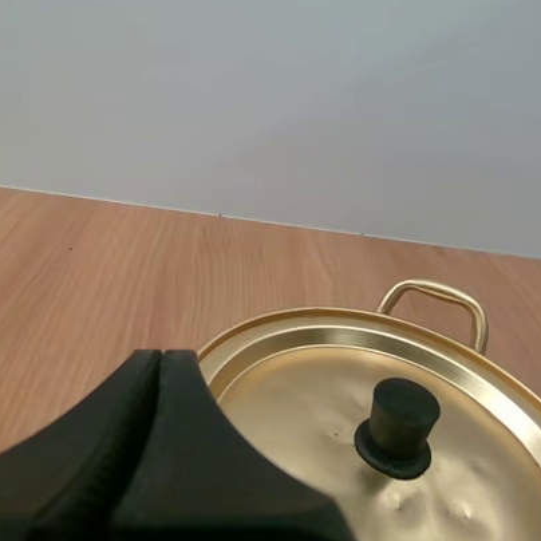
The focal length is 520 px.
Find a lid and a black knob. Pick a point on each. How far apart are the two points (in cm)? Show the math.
Lid: at (501, 484), depth: about 19.5 cm
Black knob: at (391, 437), depth: about 17.9 cm
Difference across the image: about 5.3 cm
Depth difference = 19.5 - 17.9 = 1.6 cm
Distance = sqrt(difference across the image^2 + depth difference^2) = sqrt(5.3^2 + 1.6^2) = 5.5 cm
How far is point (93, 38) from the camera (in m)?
0.425
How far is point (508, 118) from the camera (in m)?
0.436
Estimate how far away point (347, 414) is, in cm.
21.1
